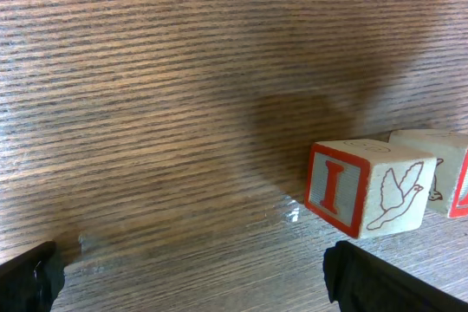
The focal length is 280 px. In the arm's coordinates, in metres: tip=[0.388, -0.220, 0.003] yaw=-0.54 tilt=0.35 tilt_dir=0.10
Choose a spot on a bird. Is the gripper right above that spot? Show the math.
Bird: at (399, 191)
Going straight down, the gripper lands at: (184, 232)
Gap right in the image ~ 0.069 m
Gap up in the image ~ 0.021 m
Image right, in the arm's axes = (cos(yaw), sin(yaw)) = (cos(-0.54), sin(-0.54)) = (0.858, -0.514)
Image up, in the arm's axes = (-sin(yaw), cos(yaw)) = (0.514, 0.858)
Move = gap right * image right + gap up * image up = 0.069 * (0.858, -0.514) + 0.021 * (0.514, 0.858) = (0.070, -0.017) m
Target = tip + move = (0.388, -0.220) + (0.070, -0.017) = (0.458, -0.237) m
Distance to move = sqrt(0.070**2 + (-0.017)**2) = 0.072 m
Lined up (within 0.02 m)? 0.072 >= 0.02, so no
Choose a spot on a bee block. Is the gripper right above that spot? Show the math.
Bee block: at (371, 174)
Going straight down, the gripper lands at: (184, 232)
Gap right in the image ~ 0.055 m
Gap up in the image ~ 0.028 m
Image right, in the arm's axes = (cos(yaw), sin(yaw)) = (cos(-0.54), sin(-0.54)) = (0.858, -0.514)
Image up, in the arm's axes = (-sin(yaw), cos(yaw)) = (0.514, 0.858)
Move = gap right * image right + gap up * image up = 0.055 * (0.858, -0.514) + 0.028 * (0.514, 0.858) = (0.062, -0.004) m
Target = tip + move = (0.388, -0.220) + (0.062, -0.004) = (0.450, -0.224) m
Distance to move = sqrt(0.062**2 + (-0.004)**2) = 0.062 m
Lined up (within 0.02 m)? 0.062 >= 0.02, so no
